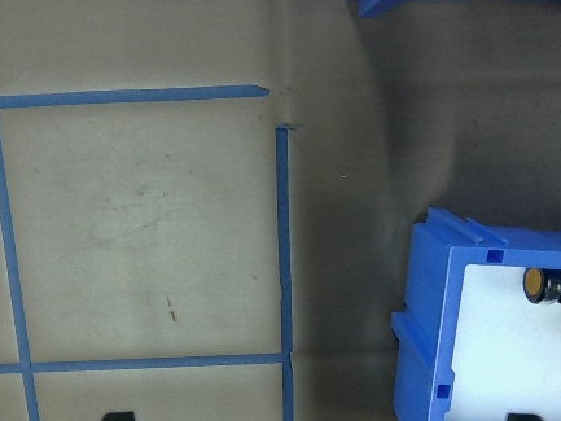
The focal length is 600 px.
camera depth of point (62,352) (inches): 21.2
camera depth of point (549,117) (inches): 20.0
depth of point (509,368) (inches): 21.3
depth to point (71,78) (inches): 19.3
